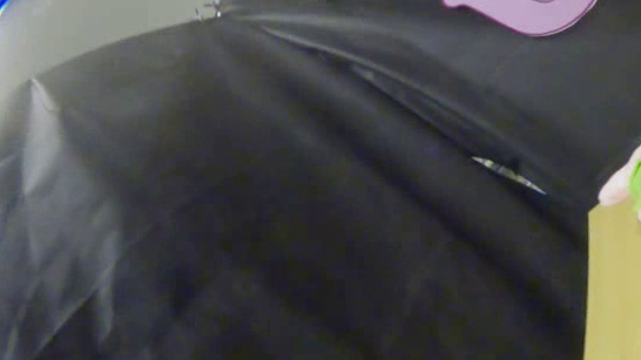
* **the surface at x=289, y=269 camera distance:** 24 in
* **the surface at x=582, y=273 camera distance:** 27 in
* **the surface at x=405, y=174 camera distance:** 32 in
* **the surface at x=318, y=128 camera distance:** 32 in
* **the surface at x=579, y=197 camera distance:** 33 in
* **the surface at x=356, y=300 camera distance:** 23 in
